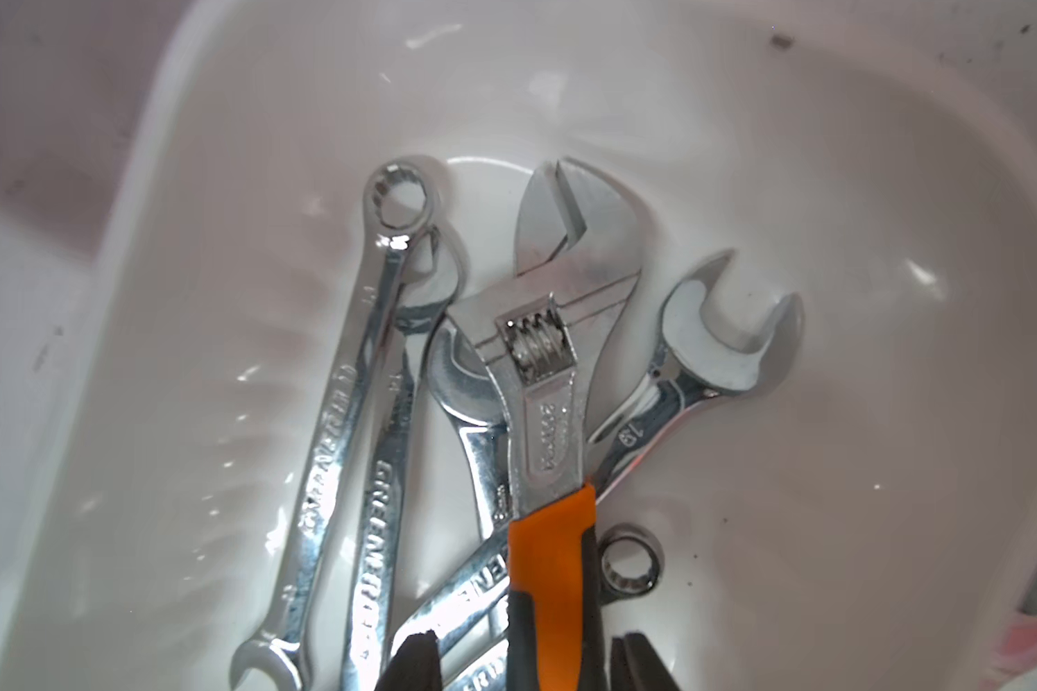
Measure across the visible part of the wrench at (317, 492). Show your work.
Physical size ≈ 16.1 cm
Opposite edges: (269, 676), (405, 162)
Apparent size = √((405 − 269)² + (676 − 162)²) = 532 px
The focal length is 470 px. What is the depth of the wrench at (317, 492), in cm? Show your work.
Distance = focal length × physical size ÷ apparent size = 470 × 16.1 ÷ 532 = 14.2 cm
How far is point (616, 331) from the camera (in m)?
0.142
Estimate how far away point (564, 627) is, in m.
0.125
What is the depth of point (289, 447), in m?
0.151
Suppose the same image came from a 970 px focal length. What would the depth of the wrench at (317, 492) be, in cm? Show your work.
Distance = focal length × physical size ÷ apparent size = 970 × 16.1 ÷ 532 = 29.4 cm
